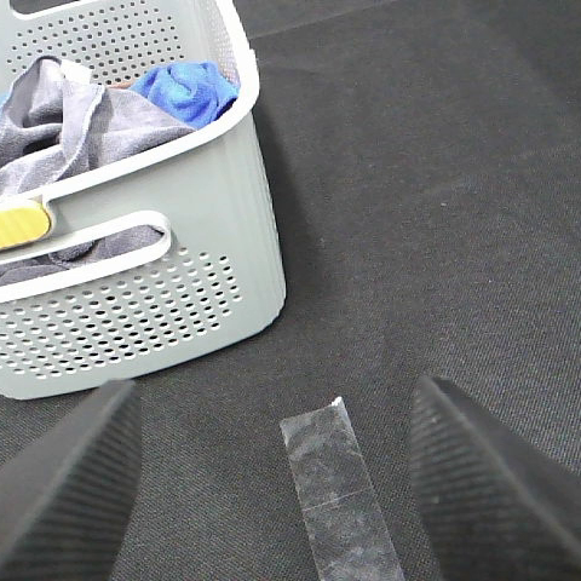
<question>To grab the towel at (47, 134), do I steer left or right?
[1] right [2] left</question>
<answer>2</answer>
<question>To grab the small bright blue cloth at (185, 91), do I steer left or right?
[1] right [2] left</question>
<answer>2</answer>
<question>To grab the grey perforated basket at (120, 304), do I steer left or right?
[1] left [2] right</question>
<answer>1</answer>
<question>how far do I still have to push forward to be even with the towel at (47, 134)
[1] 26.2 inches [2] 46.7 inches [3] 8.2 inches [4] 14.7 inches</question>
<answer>4</answer>
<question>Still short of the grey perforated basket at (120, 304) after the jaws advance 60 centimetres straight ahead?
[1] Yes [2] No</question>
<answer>2</answer>
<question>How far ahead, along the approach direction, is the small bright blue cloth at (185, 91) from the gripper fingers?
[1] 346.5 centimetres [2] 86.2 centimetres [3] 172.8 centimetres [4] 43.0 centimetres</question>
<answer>4</answer>
